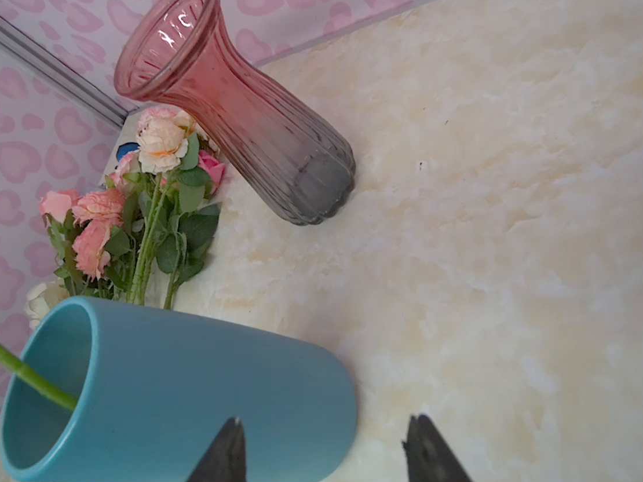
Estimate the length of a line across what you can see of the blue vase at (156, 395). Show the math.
Real size ≈ 22.1 cm
Endpoints: (7, 387), (358, 406)
Size in the image = √((358 - 7)² + (406 - 387)²) = 352 px
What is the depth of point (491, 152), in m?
0.34
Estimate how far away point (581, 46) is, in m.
0.34
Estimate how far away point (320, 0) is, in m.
0.53
